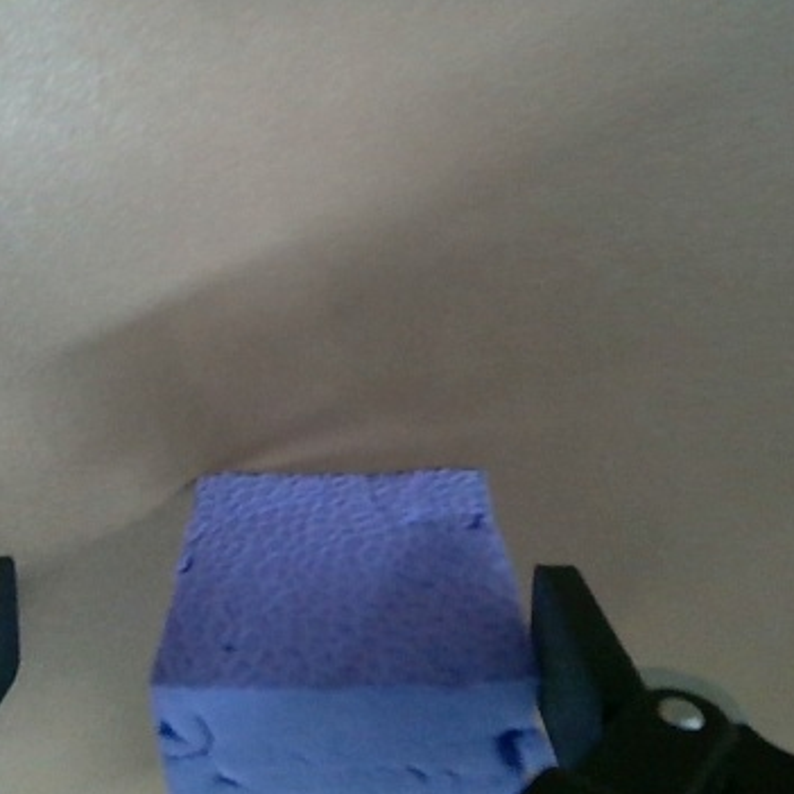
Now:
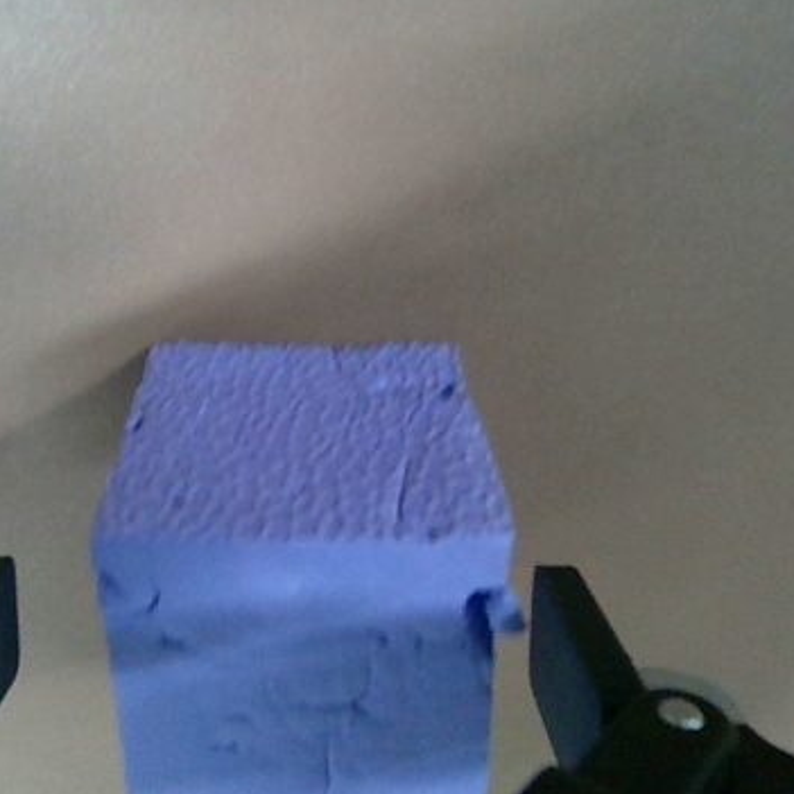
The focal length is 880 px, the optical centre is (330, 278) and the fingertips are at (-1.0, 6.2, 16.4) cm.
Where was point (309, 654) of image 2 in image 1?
[352, 789]
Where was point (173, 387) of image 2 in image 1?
[219, 523]
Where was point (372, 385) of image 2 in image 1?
[405, 516]
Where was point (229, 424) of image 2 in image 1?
[273, 562]
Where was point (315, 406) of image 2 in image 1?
[353, 540]
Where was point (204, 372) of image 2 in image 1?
[248, 505]
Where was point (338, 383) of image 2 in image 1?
[373, 515]
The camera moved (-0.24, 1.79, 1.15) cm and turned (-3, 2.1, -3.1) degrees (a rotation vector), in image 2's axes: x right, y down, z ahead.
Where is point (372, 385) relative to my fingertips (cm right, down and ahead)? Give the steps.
Same point in image 1: (405, 516)
Lens distortion: small
With the camera's turn undone = (405, 516) rotated by (3, -2.1, 3.1) degrees = (360, 470)
Parallax in y = 470 − 385 = 85 px
Pixels from centre = 470 − 278 = 192 px
Depth = (focal length × move down − pixels from centre × move ahead) / parallax = (880 × 1.79 − 192 × 1.15) / 85 = (1575.2 − 220.8) / 85 = 1354.4 / 85 = 15.9 cm
Right of the camera = (x − centre x) × depth / focal length = (372 − 330) × 15.9 / 880 = 0.8 cm
Down from the camera = (y − centre y) × depth / focal length = (385 − 278) × 15.9 / 880 = 1.9 cm
Offset = (right, down, depth) − fingertips = (0.8, 1.9, 15.9) − (-1.0, 6.2, 16.4) = (1.8, -4.3, -0.5) cm
Between the fingers? no
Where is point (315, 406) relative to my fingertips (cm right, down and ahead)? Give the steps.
Same point in image 1: (353, 540)
Lens distortion: small
With the camera's turn undone = (353, 540) rotated by (3, -2.1, 3.1) degrees = (308, 491)
Parallax in y = 491 − 406 = 85 px
Pixels from centre = 491 − 278 = 213 px
Depth = (focal length × move down − pixels from centre × move ahead) / parallax = (880 × 1.79 − 213 × 1.15) / 85 = (1575.2 − 244.95) / 85 = 1330.25 / 85 = 15.7 cm
Right of the camera = (x − centre x) × depth / focal length = (315 − 330) × 15.7 / 880 = -0.3 cm
Down from the camera = (y − centre y) × depth / focal length = (406 − 278) × 15.7 / 880 = 2.3 cm
Offset = (right, down, depth) − fingertips = (-0.3, 2.3, 15.7) − (-1.0, 6.2, 16.4) = (0.7, -3.9, -0.7) cm
Between the fingers? no
